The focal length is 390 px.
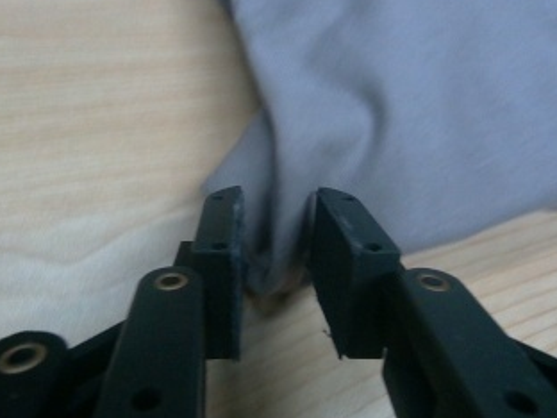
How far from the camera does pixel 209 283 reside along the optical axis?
76mm

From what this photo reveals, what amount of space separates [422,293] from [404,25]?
0.142 m

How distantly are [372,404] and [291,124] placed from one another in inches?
3.30

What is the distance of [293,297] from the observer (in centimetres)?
10.2

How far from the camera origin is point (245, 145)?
12.4 cm

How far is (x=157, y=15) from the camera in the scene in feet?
0.568

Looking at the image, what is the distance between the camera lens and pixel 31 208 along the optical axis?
113 mm

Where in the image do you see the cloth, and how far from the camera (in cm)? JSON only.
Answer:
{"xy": [445, 111], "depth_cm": 14.9}

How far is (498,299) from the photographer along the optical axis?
131 mm

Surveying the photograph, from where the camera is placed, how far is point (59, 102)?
13.6 cm

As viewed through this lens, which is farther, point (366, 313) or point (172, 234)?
point (172, 234)

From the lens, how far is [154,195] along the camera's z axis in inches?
4.89

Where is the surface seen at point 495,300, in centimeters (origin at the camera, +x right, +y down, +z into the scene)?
(6.9, 2.9, 13.0)

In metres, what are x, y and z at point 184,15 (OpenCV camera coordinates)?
(-0.044, -0.090, 0.177)

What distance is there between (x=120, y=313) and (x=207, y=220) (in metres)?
0.042

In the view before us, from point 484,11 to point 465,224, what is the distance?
11.9 cm

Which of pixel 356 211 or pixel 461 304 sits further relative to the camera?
pixel 356 211

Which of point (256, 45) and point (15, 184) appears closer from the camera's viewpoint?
point (15, 184)
